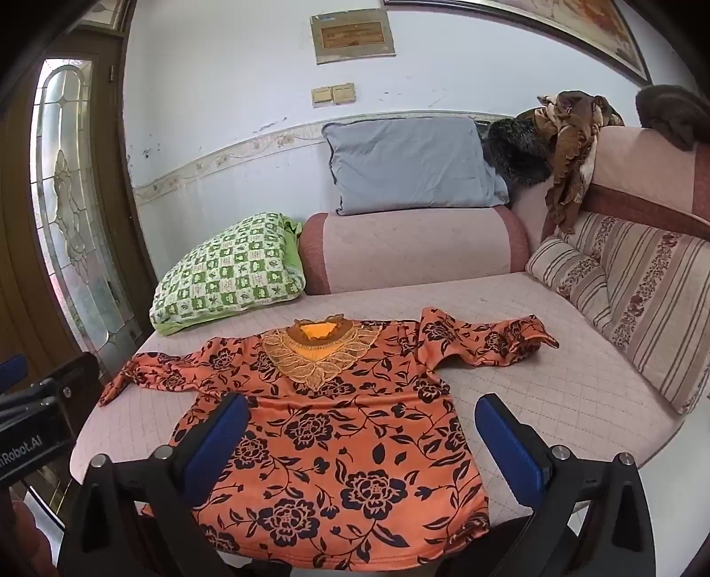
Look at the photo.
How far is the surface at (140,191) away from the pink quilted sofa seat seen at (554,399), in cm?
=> 170.9 cm
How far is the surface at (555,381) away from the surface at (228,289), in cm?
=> 82.7 cm
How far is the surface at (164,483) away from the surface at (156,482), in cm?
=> 0.3 cm
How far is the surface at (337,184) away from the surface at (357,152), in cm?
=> 14.1 cm
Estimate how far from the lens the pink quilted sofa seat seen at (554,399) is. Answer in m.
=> 0.362 m
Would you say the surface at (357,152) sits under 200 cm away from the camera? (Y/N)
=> Y
